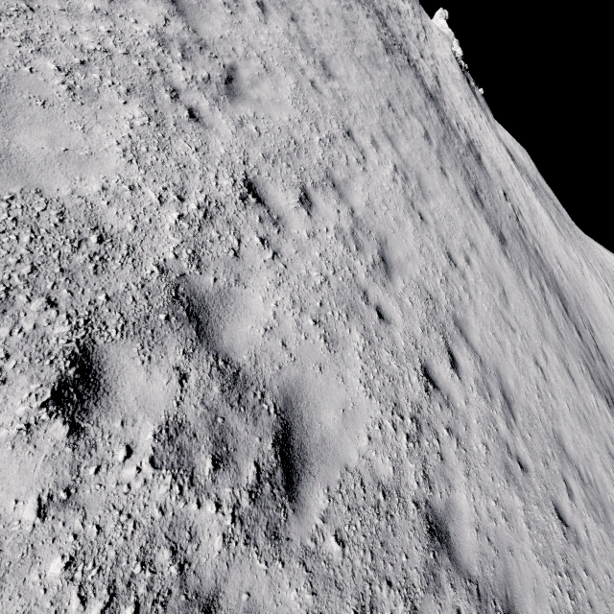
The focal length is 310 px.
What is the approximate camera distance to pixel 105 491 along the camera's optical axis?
214 cm

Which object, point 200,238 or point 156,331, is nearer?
point 156,331

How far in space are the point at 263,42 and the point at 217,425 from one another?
7792mm

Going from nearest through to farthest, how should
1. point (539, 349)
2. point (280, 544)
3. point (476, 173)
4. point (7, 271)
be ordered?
1. point (7, 271)
2. point (280, 544)
3. point (539, 349)
4. point (476, 173)

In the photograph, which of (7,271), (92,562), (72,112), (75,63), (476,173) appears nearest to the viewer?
(92,562)

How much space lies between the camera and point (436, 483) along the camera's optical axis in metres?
4.25

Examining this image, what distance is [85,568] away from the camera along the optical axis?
193cm

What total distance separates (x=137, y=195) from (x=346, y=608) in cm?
457

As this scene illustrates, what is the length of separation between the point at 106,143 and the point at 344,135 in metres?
5.36

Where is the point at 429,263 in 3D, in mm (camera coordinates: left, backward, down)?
(-2859, -7176, -1020)

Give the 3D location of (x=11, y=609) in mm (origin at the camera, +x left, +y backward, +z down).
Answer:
(1629, -1689, 1666)

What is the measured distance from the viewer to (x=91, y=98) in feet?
11.6

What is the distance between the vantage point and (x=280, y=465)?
301cm

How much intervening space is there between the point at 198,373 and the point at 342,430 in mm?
1831

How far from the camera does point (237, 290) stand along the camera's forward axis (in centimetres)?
361

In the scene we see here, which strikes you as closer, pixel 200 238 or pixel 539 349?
pixel 200 238

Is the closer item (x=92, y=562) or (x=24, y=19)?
(x=92, y=562)

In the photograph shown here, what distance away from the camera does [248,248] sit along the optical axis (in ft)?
13.1

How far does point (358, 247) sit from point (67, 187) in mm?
4193

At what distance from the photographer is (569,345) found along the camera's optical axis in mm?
12023

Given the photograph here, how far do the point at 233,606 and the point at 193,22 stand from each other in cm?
802

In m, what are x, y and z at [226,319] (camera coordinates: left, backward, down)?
(0.88, -3.37, 0.14)

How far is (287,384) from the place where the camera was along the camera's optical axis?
3479 millimetres
